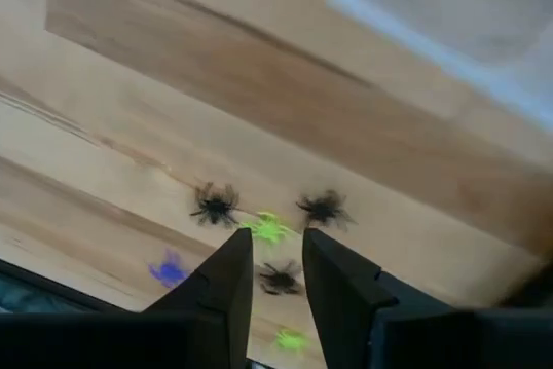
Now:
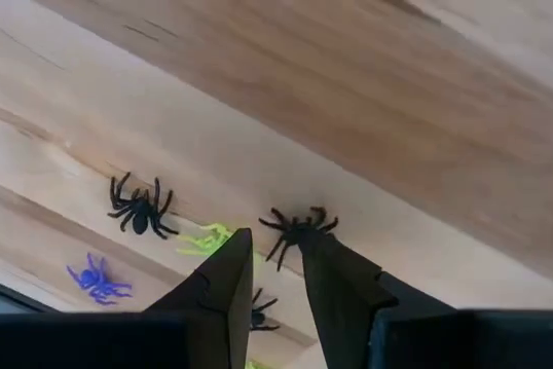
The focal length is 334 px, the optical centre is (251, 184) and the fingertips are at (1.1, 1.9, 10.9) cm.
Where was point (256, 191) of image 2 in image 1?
[291, 184]
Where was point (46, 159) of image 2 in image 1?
[151, 180]
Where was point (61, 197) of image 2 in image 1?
[155, 207]
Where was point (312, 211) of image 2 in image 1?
[328, 194]
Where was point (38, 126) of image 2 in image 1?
[151, 158]
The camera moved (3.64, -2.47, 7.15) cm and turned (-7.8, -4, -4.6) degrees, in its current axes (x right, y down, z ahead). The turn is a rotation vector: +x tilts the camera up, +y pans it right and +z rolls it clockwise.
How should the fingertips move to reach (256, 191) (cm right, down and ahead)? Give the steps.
Match in image 1: (291, 184)
Lens distortion: small
Corrected for the turn = (291, 184) rotated by (7.8, 4, 4.6) degrees = (317, 142)
Parallax in x = 317 - 256 = 61 px
Pixels from centre = 317 - 251 = 66 px
Depth = (focal length * move right - pixels from centre * move ahead) / parallax = (334 * 3.64 - 66 * 7.15) / 61 = (1215.76 - 471.9) / 61 = 743.86 / 61 = 12.2 cm
Right of the camera = (x - centre x) * depth / focal length = (256 - 251) * 12.2 / 334 = 0.2 cm
Down from the camera = (y - centre y) * depth / focal length = (191 - 184) * 12.2 / 334 = 0.3 cm
Offset = (right, down, depth) - fingertips = (0.2, 0.3, 12.2) - (1.1, 1.9, 10.9) = (-0.9, -1.6, 1.3) cm
Between the fingers? no
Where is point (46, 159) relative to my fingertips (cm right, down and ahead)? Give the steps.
Match in image 1: (151, 180)
Lens distortion: small
Corrected for the turn = (151, 180) rotated by (7.8, 4, 4.6) degrees = (177, 128)
Parallax in x = 177 - 46 = 131 px
Pixels from centre = 177 - 251 = -74 px
Depth = (focal length * move right - pixels from centre * move ahead) / parallax = (334 * 3.64 - (-74) * 7.15) / 131 = (1215.76 - (-529.1)) / 131 = 1744.86 / 131 = 13.3 cm
Right of the camera = (x - centre x) * depth / focal length = (46 - 251) * 13.3 / 334 = -8.2 cm
Down from the camera = (y - centre y) * depth / focal length = (159 - 184) * 13.3 / 334 = -1.0 cm
Offset = (right, down, depth) - fingertips = (-8.2, -1.0, 13.3) - (1.1, 1.9, 10.9) = (-9.3, -2.9, 2.4) cm
Between the fingers? no
